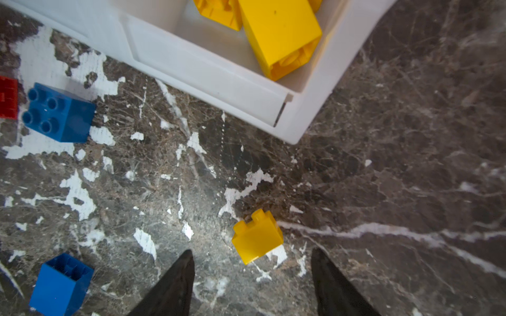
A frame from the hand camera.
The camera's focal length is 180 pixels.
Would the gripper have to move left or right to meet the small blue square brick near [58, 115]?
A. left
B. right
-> A
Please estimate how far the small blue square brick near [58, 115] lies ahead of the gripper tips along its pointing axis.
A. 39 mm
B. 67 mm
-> B
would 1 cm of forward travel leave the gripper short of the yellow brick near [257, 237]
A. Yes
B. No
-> A
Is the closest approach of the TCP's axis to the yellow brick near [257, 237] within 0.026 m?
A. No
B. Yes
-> B
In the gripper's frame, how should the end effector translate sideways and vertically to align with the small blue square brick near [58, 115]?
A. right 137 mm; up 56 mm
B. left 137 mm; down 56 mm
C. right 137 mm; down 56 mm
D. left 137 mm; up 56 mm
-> D
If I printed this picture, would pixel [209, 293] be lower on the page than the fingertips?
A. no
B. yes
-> B
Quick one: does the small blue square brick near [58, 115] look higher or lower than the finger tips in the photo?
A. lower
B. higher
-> B
